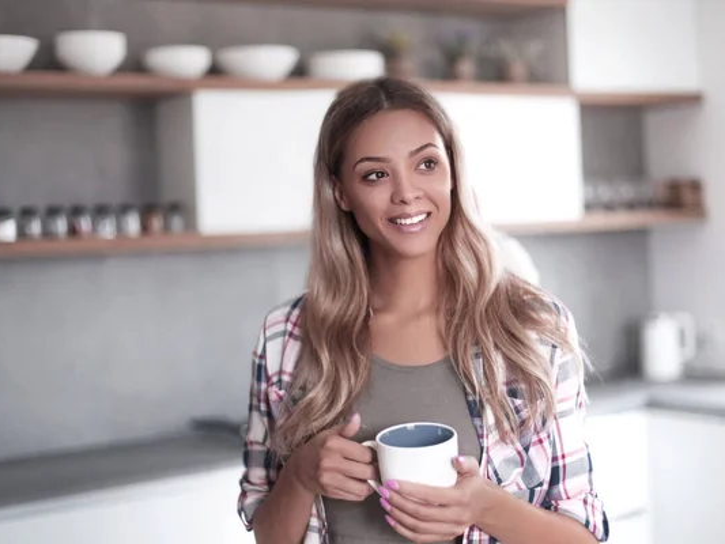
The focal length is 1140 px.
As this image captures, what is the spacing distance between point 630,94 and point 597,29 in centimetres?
24

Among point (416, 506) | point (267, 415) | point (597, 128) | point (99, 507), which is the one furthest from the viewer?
point (597, 128)

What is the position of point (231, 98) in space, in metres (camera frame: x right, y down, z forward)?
(-0.34, -0.46, 3.00)

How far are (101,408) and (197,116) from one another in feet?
2.80

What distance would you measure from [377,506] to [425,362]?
0.22 meters

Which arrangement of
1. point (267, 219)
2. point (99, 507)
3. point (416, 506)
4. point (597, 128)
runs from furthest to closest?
point (597, 128), point (267, 219), point (99, 507), point (416, 506)

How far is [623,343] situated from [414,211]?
2676 mm

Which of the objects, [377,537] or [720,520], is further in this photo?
[720,520]

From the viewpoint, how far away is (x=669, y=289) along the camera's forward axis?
4.08 metres

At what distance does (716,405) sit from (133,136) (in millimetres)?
1825

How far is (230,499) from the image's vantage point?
2.78 m

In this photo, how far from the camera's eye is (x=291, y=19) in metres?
3.41

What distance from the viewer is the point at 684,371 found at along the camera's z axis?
398 centimetres

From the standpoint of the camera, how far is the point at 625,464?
3.41m

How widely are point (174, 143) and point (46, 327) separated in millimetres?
601

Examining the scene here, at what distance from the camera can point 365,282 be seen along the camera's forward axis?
1736 millimetres

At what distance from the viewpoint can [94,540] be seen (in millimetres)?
2576

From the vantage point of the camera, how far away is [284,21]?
134 inches

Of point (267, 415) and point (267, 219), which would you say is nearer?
point (267, 415)

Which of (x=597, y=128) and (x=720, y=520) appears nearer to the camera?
(x=720, y=520)

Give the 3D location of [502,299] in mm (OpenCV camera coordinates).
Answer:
(204, 41, 1654)

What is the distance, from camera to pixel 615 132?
4086 millimetres

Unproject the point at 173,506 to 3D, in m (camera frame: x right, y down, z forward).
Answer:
(-0.45, 0.55, 2.69)
